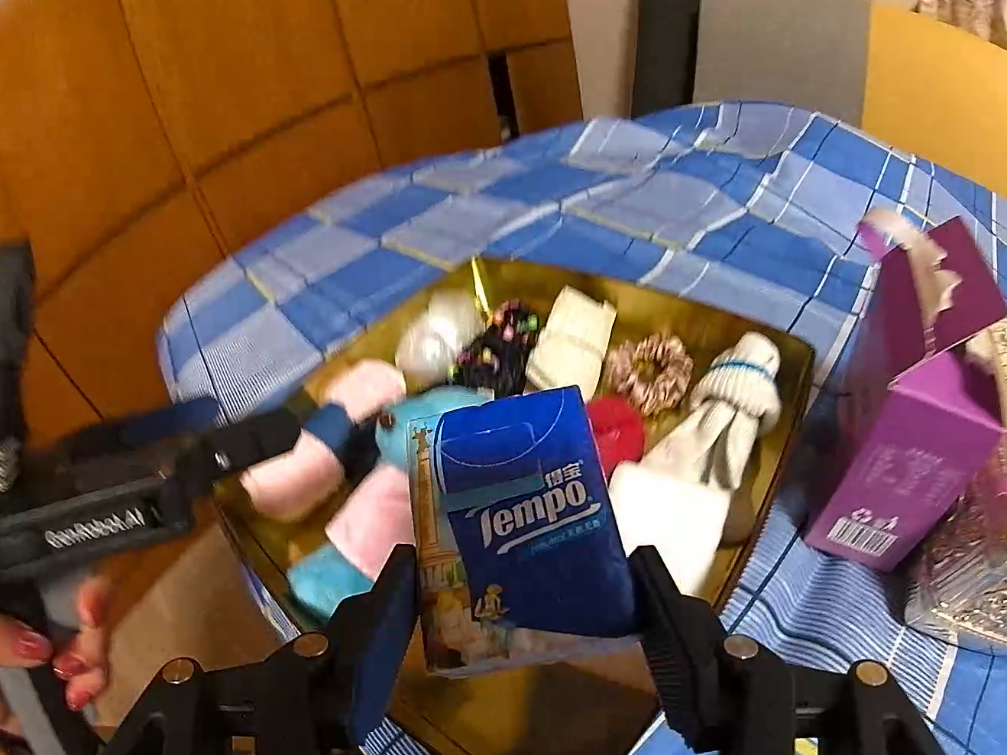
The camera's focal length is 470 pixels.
Q1. i need to know: does the blue tissue pack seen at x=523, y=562 go farther from the camera or closer to the camera when it's moved to the teal plush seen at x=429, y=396?
A1. Farther.

Q2. To reach the teal plush, which vertical direction in the picture must the blue tissue pack travel?
A2. Up.

Q3. In this gripper camera view, is the blue tissue pack narrow enough to fit between fingers that open to 21 mm?
A3. No.

